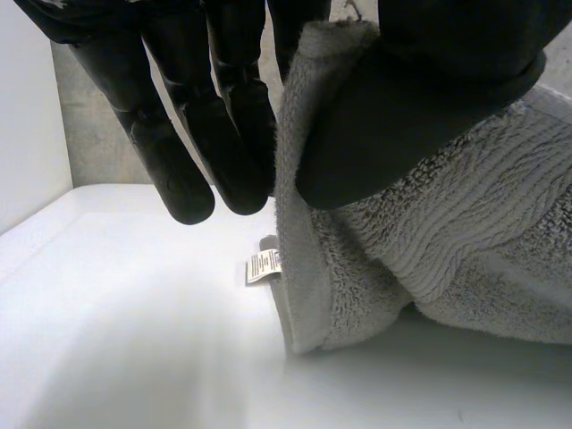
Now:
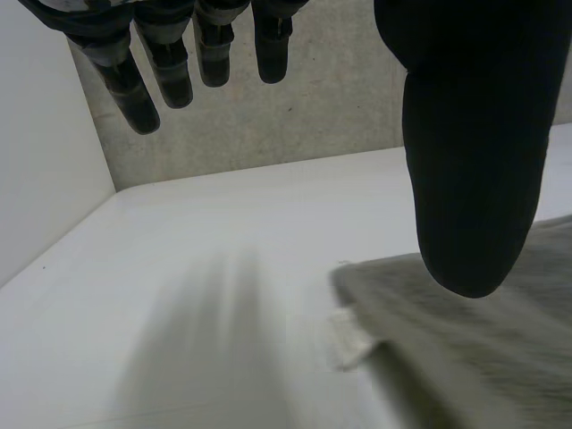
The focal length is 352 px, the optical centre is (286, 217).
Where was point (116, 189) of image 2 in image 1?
[74, 185]
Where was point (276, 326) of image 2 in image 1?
[244, 386]
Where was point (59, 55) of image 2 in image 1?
[34, 32]
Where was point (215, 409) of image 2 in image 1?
out of view
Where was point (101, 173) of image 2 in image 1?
[60, 166]
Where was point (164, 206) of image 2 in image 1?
[126, 214]
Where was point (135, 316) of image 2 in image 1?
[82, 352]
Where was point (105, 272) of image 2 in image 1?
[51, 288]
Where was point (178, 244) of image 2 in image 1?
[139, 265]
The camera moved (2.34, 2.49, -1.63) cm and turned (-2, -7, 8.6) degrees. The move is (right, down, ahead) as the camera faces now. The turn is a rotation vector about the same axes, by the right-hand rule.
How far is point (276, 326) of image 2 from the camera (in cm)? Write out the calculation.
In image 1: (244, 386)
Lens distortion: small
Without the rotation = (244, 386) rotated by (2, 7, -8.6) degrees = (312, 372)
Parallax in y = 372 - 326 = 46 px
Pixels from centre = 372 - 217 = 155 px
Depth = (focal length * move down - pixels from centre * move ahead) / parallax = (352 * 2.49 - 155 * (-1.63)) / 46 = (876.48 - (-252.65)) / 46 = 1129.13 / 46 = 24.5 cm
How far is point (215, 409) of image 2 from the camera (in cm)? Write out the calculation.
In image 1: out of view, so can't triangulate
Depth ~ 18.7 cm
